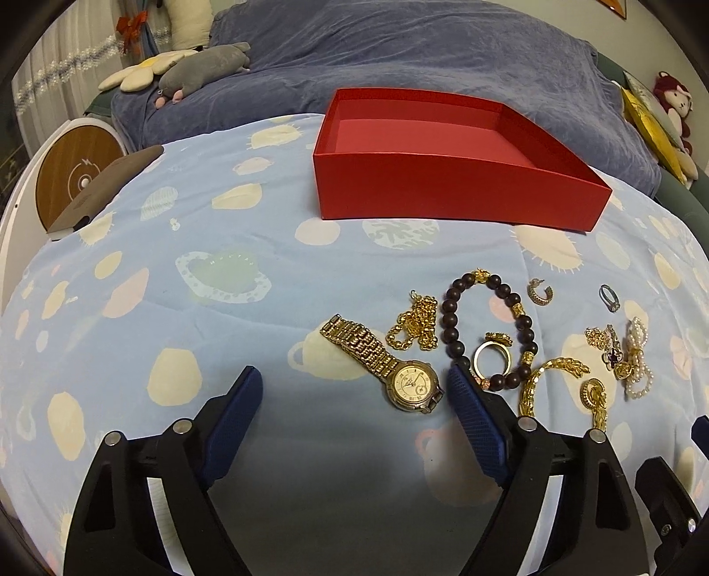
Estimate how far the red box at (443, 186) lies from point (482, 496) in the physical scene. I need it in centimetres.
About 17 centimetres, straight-line.

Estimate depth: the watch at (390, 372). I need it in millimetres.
Its depth is about 116 millimetres.

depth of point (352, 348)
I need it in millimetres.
Its depth is about 121 millimetres.

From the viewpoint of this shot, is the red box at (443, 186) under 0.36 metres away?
Yes

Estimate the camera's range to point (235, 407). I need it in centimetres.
8 centimetres, roughly.

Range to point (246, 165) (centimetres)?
It's roughly 24 centimetres from the lens.

